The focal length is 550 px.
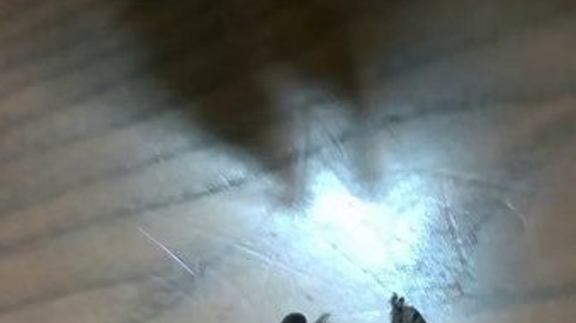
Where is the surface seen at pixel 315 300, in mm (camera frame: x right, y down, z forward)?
(7, 32, 128)

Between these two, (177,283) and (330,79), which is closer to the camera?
(330,79)

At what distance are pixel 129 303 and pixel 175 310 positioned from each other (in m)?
0.010

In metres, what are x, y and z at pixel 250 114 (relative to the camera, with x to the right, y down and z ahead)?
(-0.007, -0.009, 0.106)

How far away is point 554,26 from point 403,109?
0.101ft

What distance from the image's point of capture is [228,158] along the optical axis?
11.1cm

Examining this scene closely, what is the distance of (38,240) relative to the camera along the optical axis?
122 mm

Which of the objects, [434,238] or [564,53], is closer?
[564,53]

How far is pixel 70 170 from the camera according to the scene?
0.374 ft

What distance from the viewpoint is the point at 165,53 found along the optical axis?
0.101m

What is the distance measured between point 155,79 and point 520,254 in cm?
8.6

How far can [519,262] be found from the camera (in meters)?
0.120

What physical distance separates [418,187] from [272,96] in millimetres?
36

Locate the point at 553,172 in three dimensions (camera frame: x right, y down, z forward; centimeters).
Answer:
(5.5, 0.2, 10.9)

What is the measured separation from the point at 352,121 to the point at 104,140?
0.158 feet

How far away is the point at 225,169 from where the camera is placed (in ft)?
0.368

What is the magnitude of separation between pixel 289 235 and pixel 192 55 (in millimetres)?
43

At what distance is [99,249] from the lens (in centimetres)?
12.3

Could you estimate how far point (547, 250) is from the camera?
4.66 inches

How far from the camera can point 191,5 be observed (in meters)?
0.097
